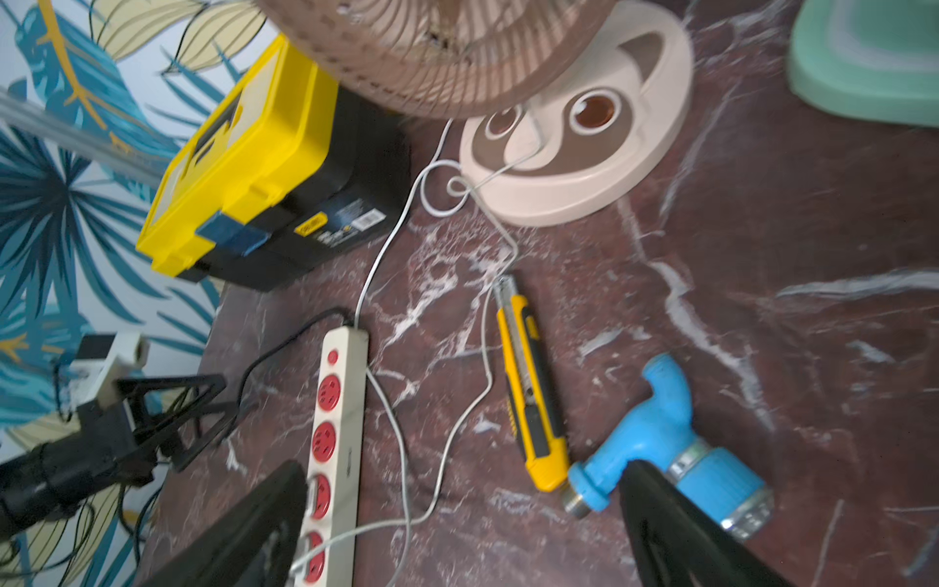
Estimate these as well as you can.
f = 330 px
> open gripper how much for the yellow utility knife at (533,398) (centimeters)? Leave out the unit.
3.1
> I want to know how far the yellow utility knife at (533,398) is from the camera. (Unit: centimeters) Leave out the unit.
24.8
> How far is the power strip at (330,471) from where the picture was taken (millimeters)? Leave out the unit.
316
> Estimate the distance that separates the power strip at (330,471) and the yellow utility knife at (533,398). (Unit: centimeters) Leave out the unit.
21.1
